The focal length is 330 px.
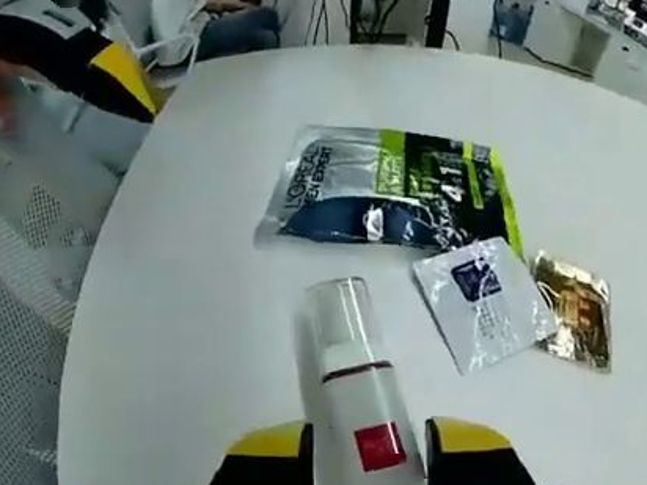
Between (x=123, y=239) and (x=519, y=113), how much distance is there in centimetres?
37.1

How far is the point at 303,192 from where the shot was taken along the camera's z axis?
0.207 metres

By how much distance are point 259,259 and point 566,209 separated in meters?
0.217

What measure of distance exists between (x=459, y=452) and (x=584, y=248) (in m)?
0.186

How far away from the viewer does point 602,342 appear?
132mm

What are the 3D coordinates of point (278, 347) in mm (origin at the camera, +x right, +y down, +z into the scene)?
(-22, 48, 148)

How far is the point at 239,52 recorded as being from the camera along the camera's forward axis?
1.266 meters

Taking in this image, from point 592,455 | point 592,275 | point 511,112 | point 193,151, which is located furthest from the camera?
point 511,112

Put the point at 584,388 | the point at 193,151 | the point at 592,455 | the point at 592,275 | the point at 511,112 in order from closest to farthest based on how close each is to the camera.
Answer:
the point at 592,455 → the point at 584,388 → the point at 592,275 → the point at 193,151 → the point at 511,112

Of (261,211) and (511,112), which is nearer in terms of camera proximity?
(261,211)

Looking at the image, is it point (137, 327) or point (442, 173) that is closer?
point (137, 327)

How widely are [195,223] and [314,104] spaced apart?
15.7cm

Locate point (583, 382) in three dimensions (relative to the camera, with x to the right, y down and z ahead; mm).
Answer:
(135, 71, 122)

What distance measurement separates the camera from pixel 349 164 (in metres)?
0.221

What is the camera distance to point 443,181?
0.208m

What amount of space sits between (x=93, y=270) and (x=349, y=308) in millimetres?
173

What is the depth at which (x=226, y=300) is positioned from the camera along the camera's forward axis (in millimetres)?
165

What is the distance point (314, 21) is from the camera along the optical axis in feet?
4.761

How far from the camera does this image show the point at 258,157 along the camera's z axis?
0.777ft

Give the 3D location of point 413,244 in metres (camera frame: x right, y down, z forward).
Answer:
(0.049, 0.000, 0.177)

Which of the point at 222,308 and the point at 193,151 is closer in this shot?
the point at 222,308

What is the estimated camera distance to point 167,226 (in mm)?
200
